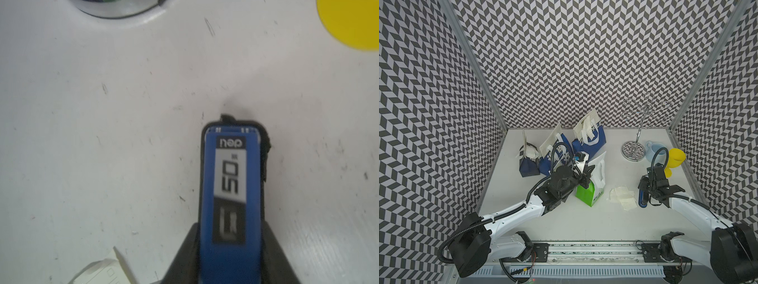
Question: Compute the up-down displacement of the blue stapler seen at column 230, row 169 from the gripper's pointing axis in the gripper's frame. Answer in cm.
Answer: Up by 3.8cm

